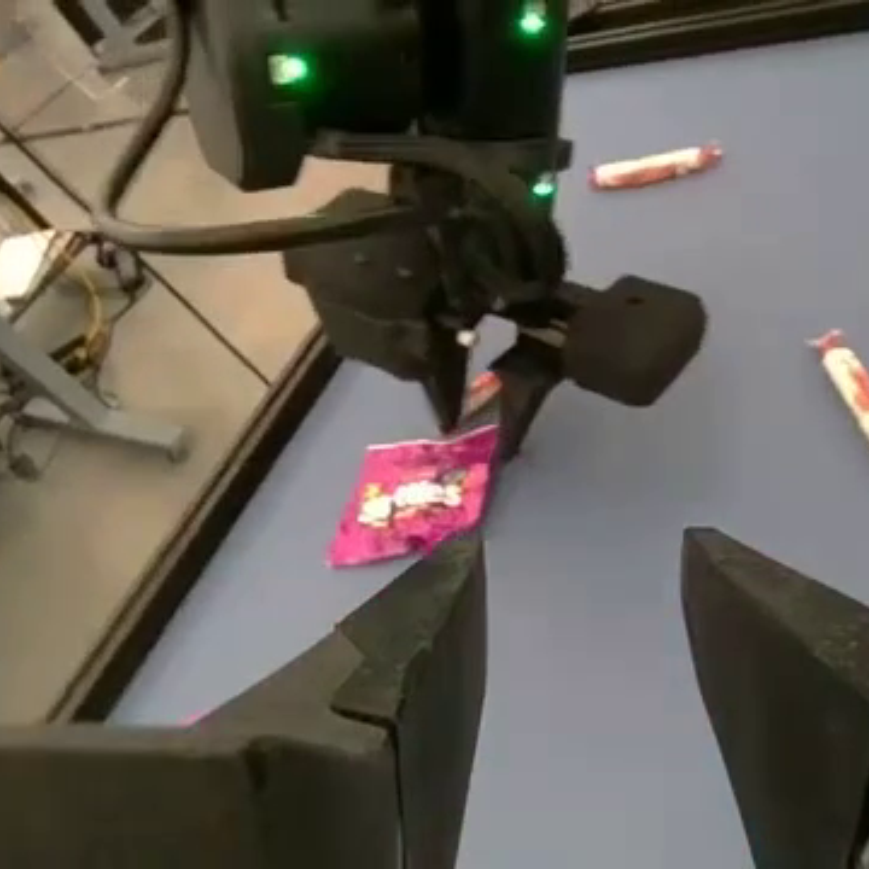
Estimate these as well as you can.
how far sideways is the magenta packet at (421, 493) from the tool tip
Answer in a sentence. Measured sideways from the fingers, the position of the magenta packet at (421, 493) is 5.7 cm left.
How far does the TCP still need to travel forward to reach the level of the magenta packet at (421, 493)? Answer in a sentence. The along-axis distance from the fingertips to the magenta packet at (421, 493) works out to 25.3 cm.
